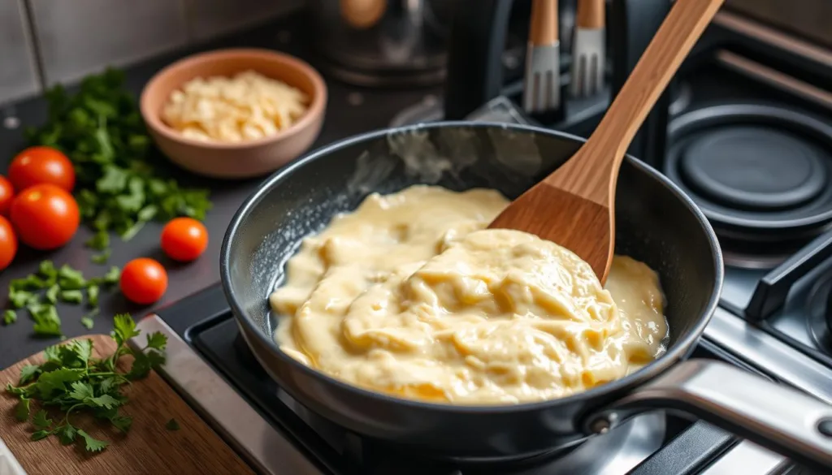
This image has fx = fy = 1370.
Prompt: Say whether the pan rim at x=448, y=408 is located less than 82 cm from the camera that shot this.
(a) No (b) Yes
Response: b

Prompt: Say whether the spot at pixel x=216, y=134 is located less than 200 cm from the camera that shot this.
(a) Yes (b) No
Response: a

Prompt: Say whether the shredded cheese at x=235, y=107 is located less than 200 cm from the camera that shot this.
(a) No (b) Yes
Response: b

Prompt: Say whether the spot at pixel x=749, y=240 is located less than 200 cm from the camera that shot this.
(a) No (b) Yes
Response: b

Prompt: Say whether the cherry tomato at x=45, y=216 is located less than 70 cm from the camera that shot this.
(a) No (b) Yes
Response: a

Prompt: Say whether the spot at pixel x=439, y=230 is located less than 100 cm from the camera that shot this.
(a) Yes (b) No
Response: a

